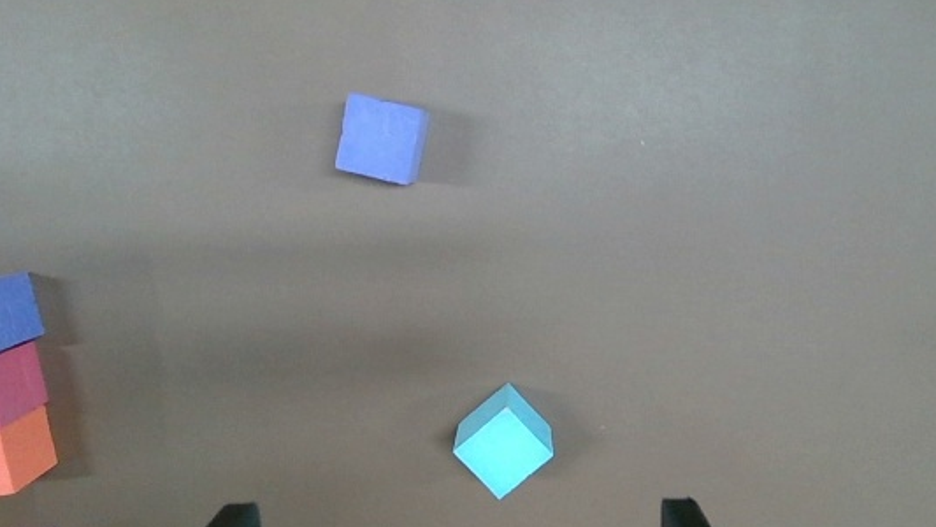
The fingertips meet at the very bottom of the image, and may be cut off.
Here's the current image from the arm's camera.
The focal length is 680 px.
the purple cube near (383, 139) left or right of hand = left
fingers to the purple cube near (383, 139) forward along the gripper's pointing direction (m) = 0.376
